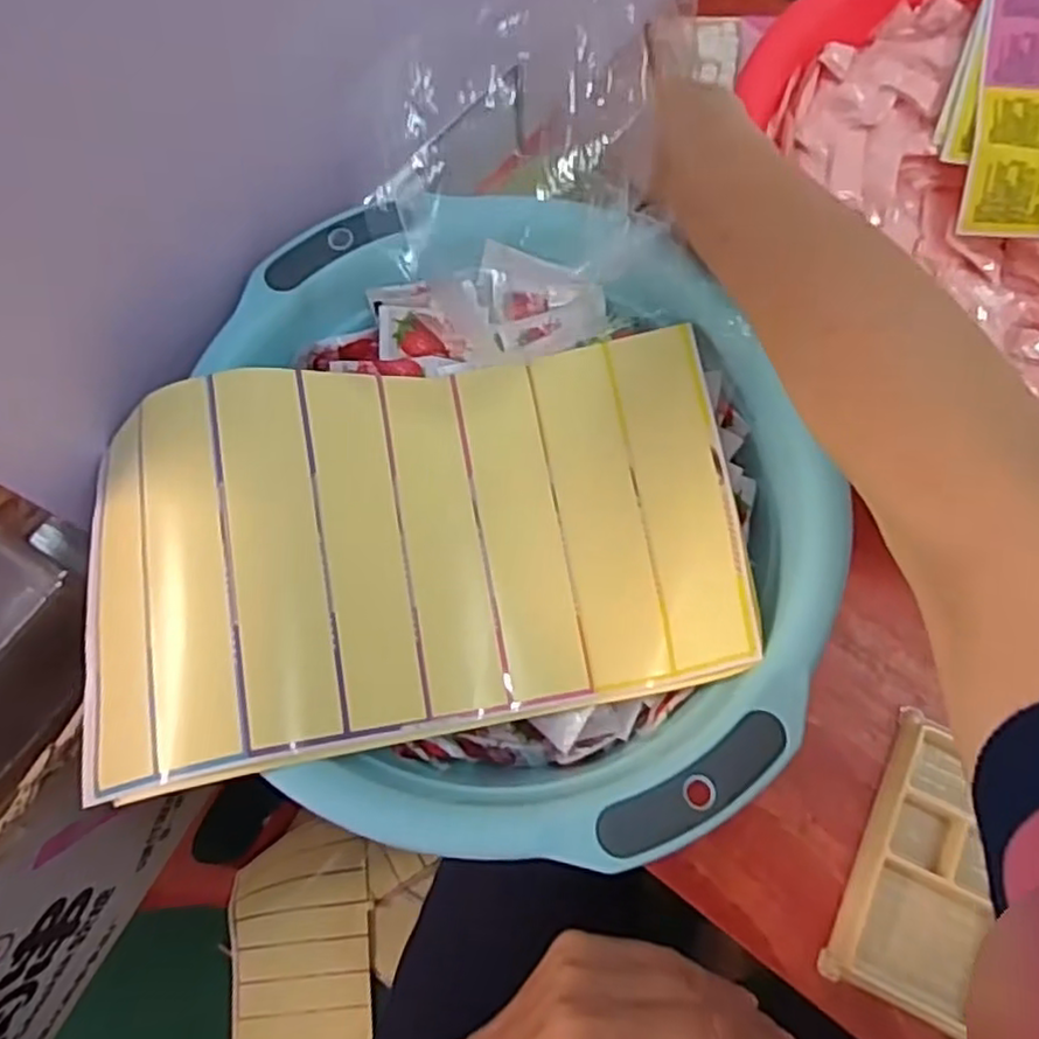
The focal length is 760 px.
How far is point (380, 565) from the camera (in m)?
0.32
